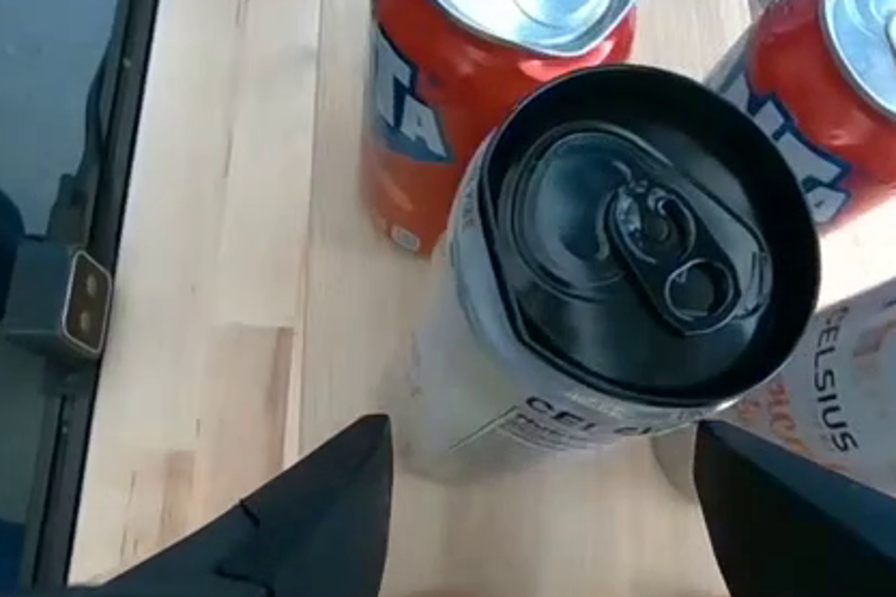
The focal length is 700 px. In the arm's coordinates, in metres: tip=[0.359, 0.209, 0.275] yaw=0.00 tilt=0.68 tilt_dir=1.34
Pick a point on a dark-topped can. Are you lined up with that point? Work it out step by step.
Dark-topped can: pixel (624, 293)
Spot straight below the gripper: (454, 494)
Offset right in the image ≈ 0.005 m
Offset up in the image ≈ 0.019 m
Image right, in the arm's axes = (cos(yaw), sin(yaw)) = (cos(0.00), sin(0.00)) = (1.000, 0.000)
Image up, in the arm's axes = (-sin(yaw), cos(yaw)) = (0.000, 1.000)
Move = offset right × image right + offset up × image up = 0.005 × (1.000, 0.000) + 0.019 × (0.000, 1.000) = (0.005, 0.019) m
Target = tip + move = (0.359, 0.209) + (0.005, 0.019) = (0.364, 0.228) m
Length of the move = √(0.005² + 0.019²) = 0.01965 m
Lined up (within 0.02 m)? 0.01965 < 0.02, so yes
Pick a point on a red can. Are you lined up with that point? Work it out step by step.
Red can: pixel (862, 69)
Spot straight below the gripper: (454, 494)
Offset right in the image ≈ 0.084 m
Offset up in the image ≈ 0.096 m
Image right, in the arm's axes = (cos(yaw), sin(yaw)) = (cos(0.00), sin(0.00)) = (1.000, 0.000)
Image up, in the arm's axes = (-sin(yaw), cos(yaw)) = (0.000, 1.000)
Move = offset right × image right + offset up × image up = 0.084 × (1.000, 0.000) + 0.096 × (0.000, 1.000) = (0.084, 0.096) m
Target = tip + move = (0.359, 0.209) + (0.084, 0.096) = (0.443, 0.305) m
Length of the move = √(0.084² + 0.096²) = 0.128 m
Lined up (within 0.02 m)? 0.128 ≥ 0.02, so no
